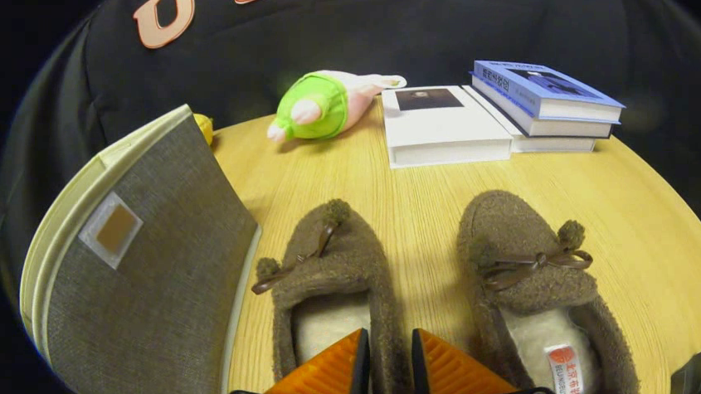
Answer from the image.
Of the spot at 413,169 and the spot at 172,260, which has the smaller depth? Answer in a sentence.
In this photo, of the spot at 413,169 and the spot at 172,260, the one closer to the camera is the spot at 172,260.
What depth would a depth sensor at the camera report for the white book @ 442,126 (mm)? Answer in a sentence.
In camera coordinates, the white book @ 442,126 has a depth of 342 mm.
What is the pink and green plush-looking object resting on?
It is resting on the light wooden table.
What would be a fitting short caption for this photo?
Brown slippers and books on a table
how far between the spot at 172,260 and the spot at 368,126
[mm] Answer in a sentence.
Taking depth into account, the spot at 172,260 and the spot at 368,126 are 386 mm apart.
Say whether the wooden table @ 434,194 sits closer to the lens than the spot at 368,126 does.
Yes
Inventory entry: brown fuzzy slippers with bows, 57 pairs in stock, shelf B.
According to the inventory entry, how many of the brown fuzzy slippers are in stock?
57 pairs
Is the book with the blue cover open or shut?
The book with the blue cover is shut.
